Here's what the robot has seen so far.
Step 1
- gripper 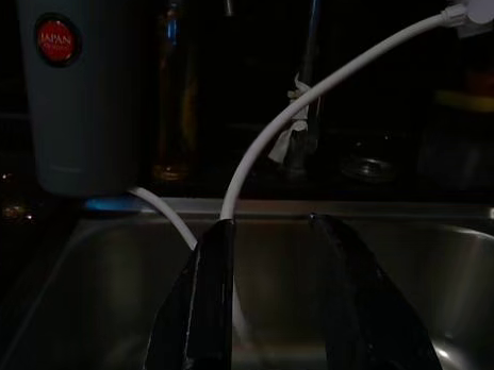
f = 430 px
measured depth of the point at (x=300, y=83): 0.522 metres
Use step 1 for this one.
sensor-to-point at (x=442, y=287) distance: 0.537 metres
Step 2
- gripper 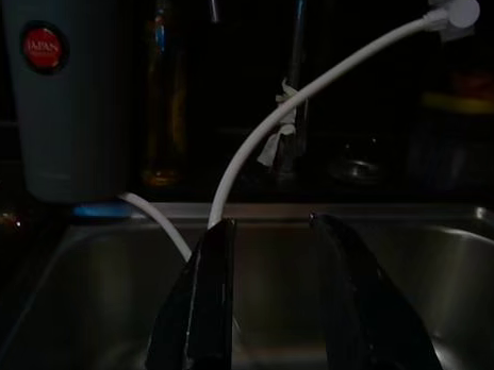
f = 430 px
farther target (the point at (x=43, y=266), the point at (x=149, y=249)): the point at (x=149, y=249)
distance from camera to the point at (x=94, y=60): 0.409 metres
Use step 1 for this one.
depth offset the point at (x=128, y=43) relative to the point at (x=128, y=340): -0.093 metres
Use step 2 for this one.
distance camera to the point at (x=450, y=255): 0.531 metres
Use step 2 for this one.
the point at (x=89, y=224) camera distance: 0.474 metres
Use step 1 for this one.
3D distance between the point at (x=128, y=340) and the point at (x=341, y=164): 0.350 metres
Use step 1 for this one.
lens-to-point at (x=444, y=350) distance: 0.553 metres
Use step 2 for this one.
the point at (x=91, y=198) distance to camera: 0.464 metres
